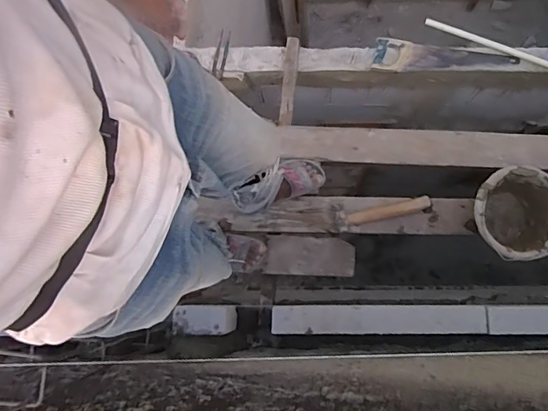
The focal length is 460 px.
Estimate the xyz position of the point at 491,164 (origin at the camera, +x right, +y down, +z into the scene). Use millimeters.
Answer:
(690, -129, 1386)

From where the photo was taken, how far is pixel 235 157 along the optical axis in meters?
0.784

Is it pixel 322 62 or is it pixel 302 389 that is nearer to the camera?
pixel 302 389

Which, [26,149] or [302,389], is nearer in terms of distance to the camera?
[26,149]

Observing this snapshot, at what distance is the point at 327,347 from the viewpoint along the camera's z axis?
1463 mm

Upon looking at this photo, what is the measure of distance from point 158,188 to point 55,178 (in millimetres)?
139

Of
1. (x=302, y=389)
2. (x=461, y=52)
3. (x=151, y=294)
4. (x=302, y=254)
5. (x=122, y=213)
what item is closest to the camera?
(x=122, y=213)

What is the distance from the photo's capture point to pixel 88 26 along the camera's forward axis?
0.448 metres

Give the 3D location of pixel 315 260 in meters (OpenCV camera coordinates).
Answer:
(0.133, 0.168, 1.420)

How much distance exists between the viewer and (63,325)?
1.516ft

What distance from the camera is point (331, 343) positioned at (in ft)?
4.826

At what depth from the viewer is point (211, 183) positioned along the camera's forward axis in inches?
26.00

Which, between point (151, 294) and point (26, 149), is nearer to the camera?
point (26, 149)

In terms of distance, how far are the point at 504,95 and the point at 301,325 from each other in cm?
131.3

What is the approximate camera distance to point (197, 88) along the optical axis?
59.5 centimetres

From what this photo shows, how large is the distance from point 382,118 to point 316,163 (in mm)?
816

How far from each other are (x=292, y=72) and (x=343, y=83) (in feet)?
0.829

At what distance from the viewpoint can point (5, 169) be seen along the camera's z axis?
0.304 metres

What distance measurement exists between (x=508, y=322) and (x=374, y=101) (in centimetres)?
106.6

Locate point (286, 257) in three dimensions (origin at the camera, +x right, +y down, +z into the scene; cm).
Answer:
(4.2, 16.2, 143.8)

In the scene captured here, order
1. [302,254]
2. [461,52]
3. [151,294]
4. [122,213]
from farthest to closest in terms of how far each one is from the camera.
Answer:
[461,52]
[302,254]
[151,294]
[122,213]

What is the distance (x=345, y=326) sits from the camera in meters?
1.279

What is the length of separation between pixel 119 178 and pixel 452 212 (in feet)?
3.860
